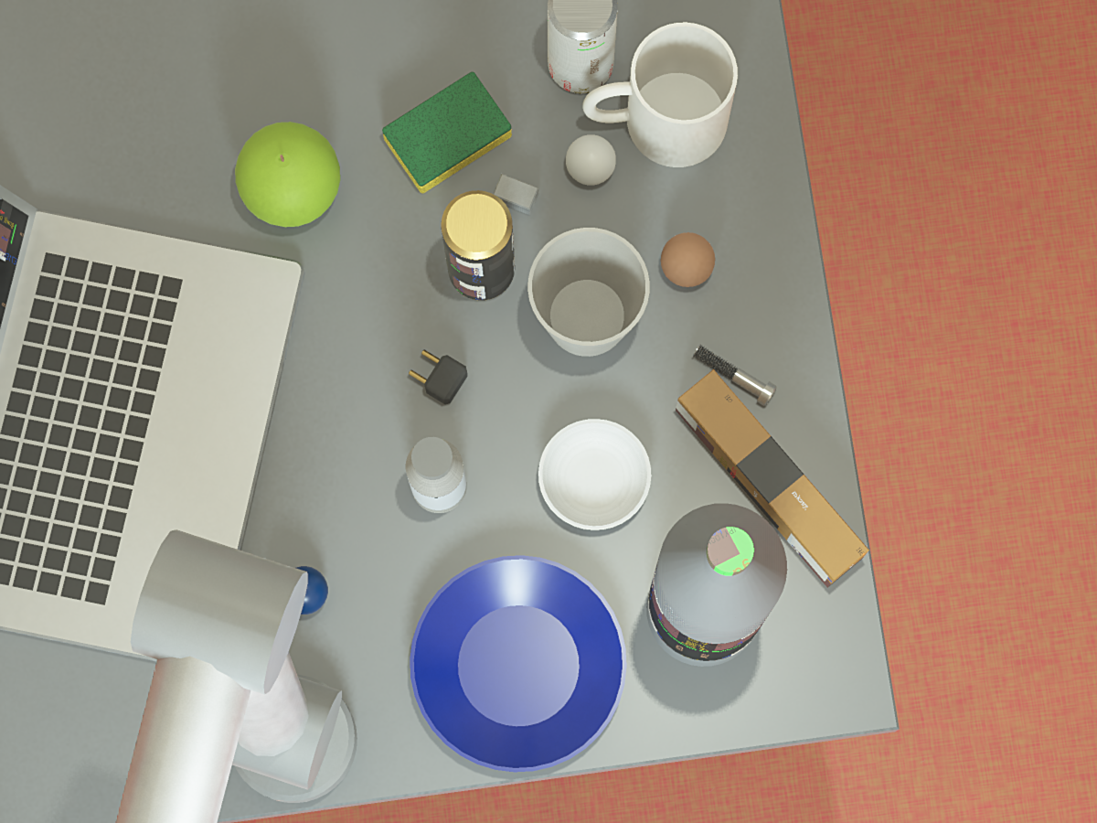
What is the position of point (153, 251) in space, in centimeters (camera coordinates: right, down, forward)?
(-31.2, -12.7, 202.3)

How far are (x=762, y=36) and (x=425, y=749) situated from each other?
632 millimetres

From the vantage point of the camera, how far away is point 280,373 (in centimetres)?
200.5

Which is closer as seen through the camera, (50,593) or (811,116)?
(50,593)

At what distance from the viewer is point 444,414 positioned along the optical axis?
200.8 centimetres

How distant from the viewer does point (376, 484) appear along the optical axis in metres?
2.00

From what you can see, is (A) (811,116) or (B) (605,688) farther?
(A) (811,116)

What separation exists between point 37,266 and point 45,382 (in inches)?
3.72

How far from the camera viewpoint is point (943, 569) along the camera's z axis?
2.67 metres

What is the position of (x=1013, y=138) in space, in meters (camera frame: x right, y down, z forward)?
(0.501, -0.294, 2.764)

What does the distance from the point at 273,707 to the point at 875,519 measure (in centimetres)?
119.3

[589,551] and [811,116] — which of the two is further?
[811,116]

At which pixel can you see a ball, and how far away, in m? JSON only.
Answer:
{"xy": [591, 159], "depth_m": 2.009}

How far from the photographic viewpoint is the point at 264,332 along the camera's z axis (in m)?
2.01

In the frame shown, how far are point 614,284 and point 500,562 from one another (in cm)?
23.8

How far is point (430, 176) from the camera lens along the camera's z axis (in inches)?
79.57

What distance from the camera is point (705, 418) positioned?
1.96 m

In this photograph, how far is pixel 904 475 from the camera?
8.825 feet
